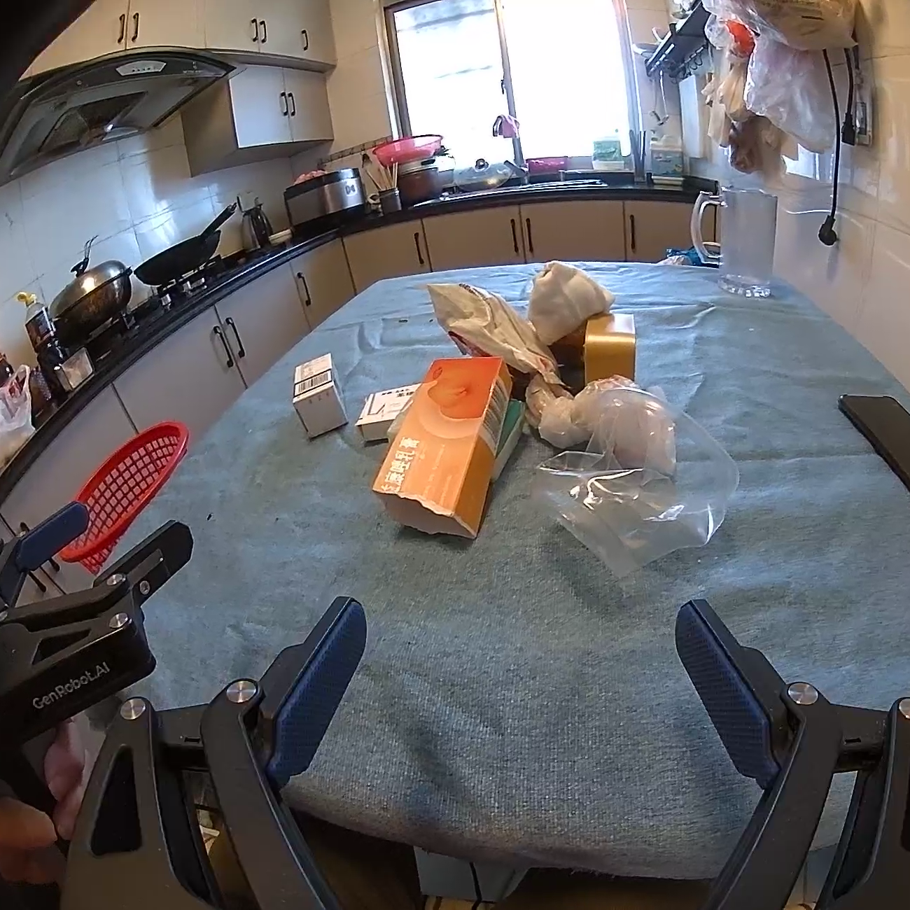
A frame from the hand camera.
Query: For a two-finger grasp, how wide is the orange carton, in centimetres? Digits only.
Result: 5.7
